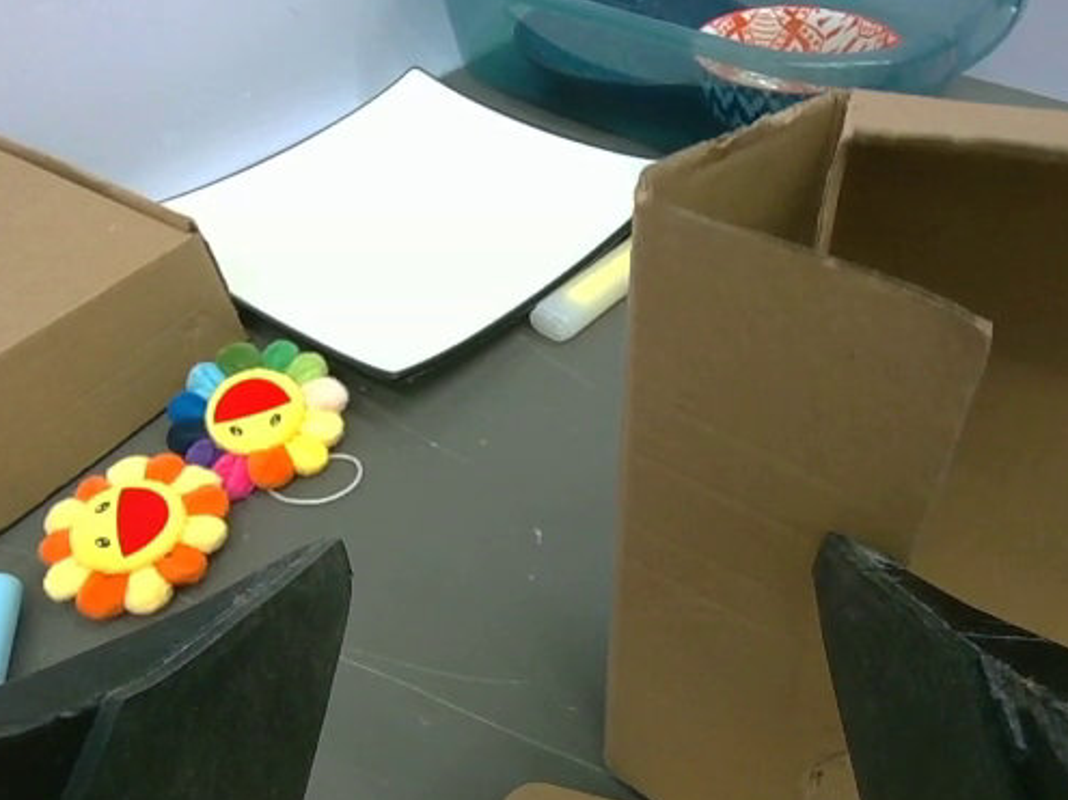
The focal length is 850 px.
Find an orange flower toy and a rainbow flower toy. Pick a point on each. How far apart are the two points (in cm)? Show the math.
Orange flower toy: pixel (137, 533), depth: about 30.0 cm
Rainbow flower toy: pixel (255, 415), depth: about 33.9 cm
Offset across the image: about 5.2 cm
Depth offset = 33.9 - 30.0 = 3.9 cm
Straight-line distance = sqrt(offset across the image^2 + depth offset^2) = sqrt(5.2^2 + 3.9^2) = 6.5 cm
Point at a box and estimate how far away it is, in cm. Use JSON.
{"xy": [50, 302], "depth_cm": 32.5}
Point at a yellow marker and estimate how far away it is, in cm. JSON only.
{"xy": [572, 307], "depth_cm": 39.4}
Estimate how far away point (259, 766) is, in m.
0.11
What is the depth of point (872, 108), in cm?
15.0
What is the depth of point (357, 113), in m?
0.52
